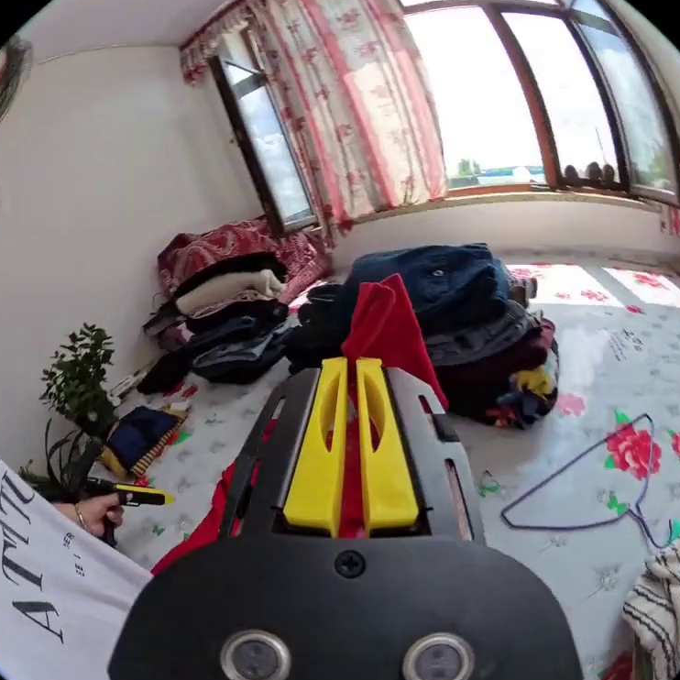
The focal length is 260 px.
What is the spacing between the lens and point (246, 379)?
837mm

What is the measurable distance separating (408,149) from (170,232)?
5.089ft

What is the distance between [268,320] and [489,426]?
2.209 feet

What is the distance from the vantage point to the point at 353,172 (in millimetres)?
1500

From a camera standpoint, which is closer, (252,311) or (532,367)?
(532,367)

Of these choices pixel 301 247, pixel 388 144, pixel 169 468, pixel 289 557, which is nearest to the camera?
pixel 289 557

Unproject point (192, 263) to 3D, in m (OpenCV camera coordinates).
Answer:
(-0.760, -0.410, 1.185)

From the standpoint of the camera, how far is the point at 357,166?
4.840 feet

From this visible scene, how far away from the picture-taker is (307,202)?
5.506 ft

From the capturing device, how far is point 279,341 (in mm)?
874

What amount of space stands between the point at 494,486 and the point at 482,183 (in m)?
1.70

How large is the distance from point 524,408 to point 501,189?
150.2 centimetres

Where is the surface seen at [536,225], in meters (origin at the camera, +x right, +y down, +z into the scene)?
(1.081, -0.658, 1.107)

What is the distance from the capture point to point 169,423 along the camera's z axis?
671 millimetres

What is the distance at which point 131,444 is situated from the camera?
0.56 metres

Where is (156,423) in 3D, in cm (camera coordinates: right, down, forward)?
(-57.1, 24.6, 64.6)

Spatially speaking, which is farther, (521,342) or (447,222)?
(447,222)

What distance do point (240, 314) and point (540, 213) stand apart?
1561 mm

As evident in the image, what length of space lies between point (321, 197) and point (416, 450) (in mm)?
1793

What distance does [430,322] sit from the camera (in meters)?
0.43

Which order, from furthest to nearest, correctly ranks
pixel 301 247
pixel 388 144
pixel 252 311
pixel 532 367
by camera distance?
pixel 301 247, pixel 388 144, pixel 252 311, pixel 532 367

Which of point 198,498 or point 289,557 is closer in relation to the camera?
point 289,557

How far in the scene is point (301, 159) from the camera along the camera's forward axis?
144.6cm
